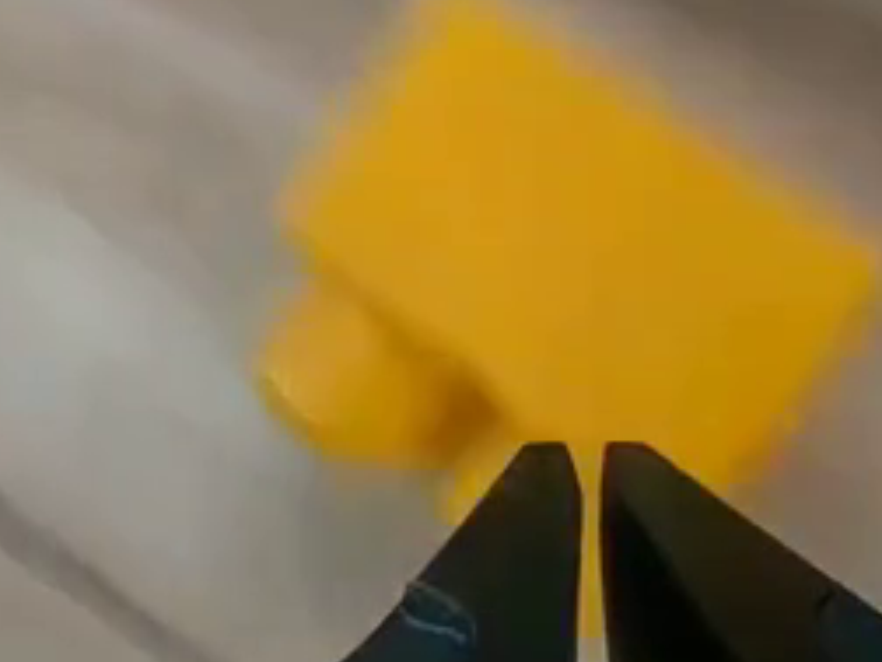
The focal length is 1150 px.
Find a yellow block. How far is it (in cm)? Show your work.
Position in the image: (575, 260)
Edges: (443, 469), (674, 114)
Apparent size = √((674 − 443)² + (469 − 114)²) = 424 px
Physical size ≈ 4.7 cm
Distance from the camera = focal length × physical size ÷ apparent size = 1150 × 4.7 ÷ 424 = 12.7 cm
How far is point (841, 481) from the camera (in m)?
0.139
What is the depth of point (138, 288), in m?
0.165
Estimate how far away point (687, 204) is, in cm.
11.8
